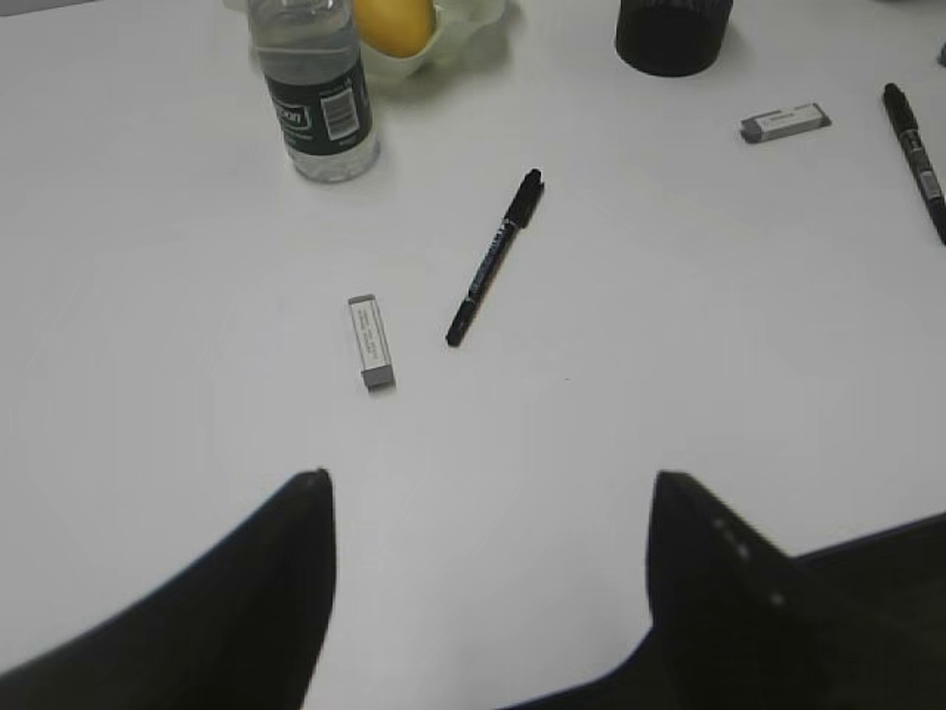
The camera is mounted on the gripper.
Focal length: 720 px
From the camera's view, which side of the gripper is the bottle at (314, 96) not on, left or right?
right
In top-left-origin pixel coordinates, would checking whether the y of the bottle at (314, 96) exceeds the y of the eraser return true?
no
